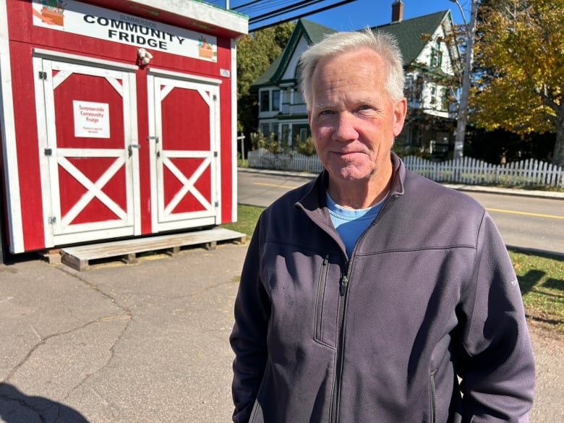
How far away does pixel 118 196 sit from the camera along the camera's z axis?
21.3 ft

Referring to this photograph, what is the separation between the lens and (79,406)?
116 inches

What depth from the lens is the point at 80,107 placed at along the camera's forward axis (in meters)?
5.93

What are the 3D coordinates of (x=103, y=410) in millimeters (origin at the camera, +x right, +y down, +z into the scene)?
(-1196, 1329, 2918)

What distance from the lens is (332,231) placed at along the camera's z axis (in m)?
1.51

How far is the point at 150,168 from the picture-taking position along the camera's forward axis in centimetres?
677

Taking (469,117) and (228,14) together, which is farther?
(469,117)

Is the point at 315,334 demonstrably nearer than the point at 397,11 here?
Yes

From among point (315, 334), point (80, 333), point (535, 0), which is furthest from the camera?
point (535, 0)

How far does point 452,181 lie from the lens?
63.4ft

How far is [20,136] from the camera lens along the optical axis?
215 inches

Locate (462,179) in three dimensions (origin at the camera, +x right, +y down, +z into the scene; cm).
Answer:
(791, -140, 1916)

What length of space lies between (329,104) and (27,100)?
17.2ft

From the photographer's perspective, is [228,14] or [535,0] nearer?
[228,14]

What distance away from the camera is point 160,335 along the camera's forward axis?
3982mm

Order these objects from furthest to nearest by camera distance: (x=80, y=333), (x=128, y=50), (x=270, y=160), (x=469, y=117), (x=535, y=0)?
(x=270, y=160) → (x=469, y=117) → (x=535, y=0) → (x=128, y=50) → (x=80, y=333)

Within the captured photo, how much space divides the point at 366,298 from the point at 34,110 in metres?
5.58

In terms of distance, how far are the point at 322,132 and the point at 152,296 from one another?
3.91 m

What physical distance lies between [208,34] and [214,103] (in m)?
1.11

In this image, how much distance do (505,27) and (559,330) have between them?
16787mm

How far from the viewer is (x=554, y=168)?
16578 mm

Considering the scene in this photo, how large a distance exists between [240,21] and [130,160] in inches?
117

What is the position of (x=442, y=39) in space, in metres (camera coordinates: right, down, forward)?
(7.59, -8.12, 20.61)
